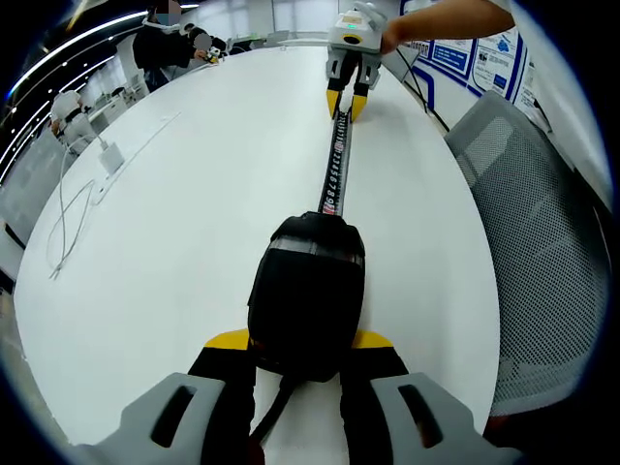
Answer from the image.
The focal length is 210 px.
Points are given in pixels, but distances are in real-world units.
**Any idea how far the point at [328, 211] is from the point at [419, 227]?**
9.4 centimeters

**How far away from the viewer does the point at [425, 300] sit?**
14.3 centimeters

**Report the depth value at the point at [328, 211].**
18.2 centimeters

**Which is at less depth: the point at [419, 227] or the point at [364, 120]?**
the point at [419, 227]

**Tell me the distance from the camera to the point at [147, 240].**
17.6 centimeters

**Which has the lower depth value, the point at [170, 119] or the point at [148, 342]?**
the point at [148, 342]

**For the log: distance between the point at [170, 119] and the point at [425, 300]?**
57.5 centimeters

